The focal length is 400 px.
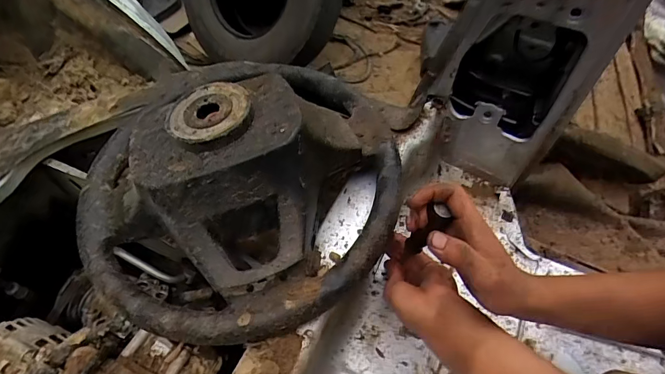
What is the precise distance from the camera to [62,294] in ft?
2.259

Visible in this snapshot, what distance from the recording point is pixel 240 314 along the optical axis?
37.3 cm

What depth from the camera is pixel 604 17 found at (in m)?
0.484

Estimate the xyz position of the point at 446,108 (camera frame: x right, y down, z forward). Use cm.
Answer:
(16.6, -11.5, 58.3)

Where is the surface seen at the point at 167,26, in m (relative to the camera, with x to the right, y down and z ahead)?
(-1.043, -1.017, 2.527)

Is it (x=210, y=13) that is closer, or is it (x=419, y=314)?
(x=419, y=314)

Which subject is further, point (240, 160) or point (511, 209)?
point (511, 209)

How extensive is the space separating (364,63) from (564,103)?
1711 mm

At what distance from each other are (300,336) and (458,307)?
15.6 cm

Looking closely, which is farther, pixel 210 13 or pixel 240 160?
pixel 210 13

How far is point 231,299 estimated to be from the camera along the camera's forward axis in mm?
386

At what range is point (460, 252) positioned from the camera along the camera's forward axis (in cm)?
32.1

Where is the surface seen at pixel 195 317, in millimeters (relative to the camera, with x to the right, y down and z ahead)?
(-130, 123, 377)

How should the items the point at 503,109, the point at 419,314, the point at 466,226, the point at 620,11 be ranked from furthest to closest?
the point at 503,109 → the point at 620,11 → the point at 419,314 → the point at 466,226

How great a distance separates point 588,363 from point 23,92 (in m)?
1.006

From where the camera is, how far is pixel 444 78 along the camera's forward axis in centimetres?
55.9

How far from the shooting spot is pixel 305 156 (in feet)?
1.270

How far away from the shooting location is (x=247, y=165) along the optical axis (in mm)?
365

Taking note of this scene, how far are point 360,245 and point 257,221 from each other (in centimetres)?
10.5

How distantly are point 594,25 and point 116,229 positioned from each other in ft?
2.010

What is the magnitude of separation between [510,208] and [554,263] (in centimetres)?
9.8

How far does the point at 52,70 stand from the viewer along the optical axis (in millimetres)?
761

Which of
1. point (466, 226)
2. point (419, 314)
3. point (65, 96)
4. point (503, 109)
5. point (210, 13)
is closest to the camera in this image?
point (466, 226)
